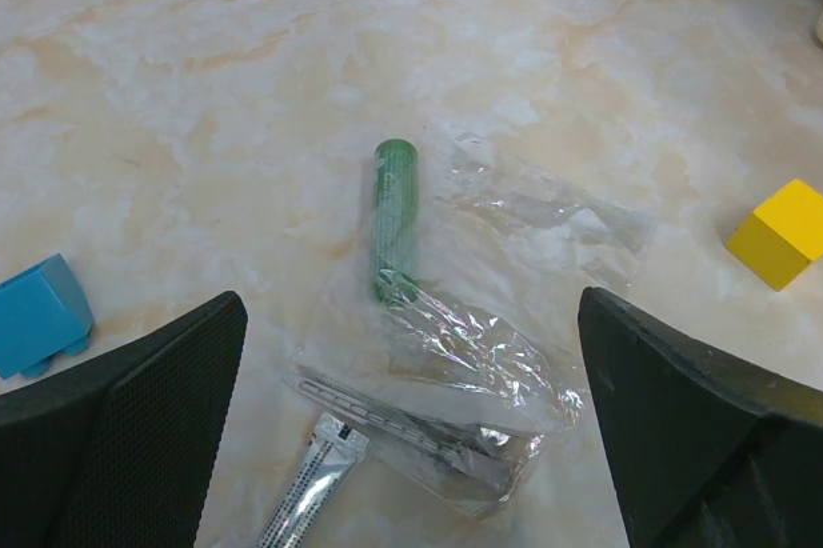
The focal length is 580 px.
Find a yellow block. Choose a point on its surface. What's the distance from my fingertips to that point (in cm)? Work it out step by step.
Where the fingertips would meet: at (410, 303), depth: about 14.9 cm
Yellow block: at (791, 228), depth: about 19.7 cm
Ahead = object depth - fingertip depth = 19.7 - 14.9 = 4.8 cm
Right of the fingertips: about 13.1 cm
Down from the fingertips: about -1.9 cm
Total distance = sqrt(ahead^2 + right^2 + down^2) = sqrt(4.8^2 + 13.1^2 + (-1.9)^2) = 14.1 cm
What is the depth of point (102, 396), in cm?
8.0
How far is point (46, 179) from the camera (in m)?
0.263
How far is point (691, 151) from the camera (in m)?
0.245
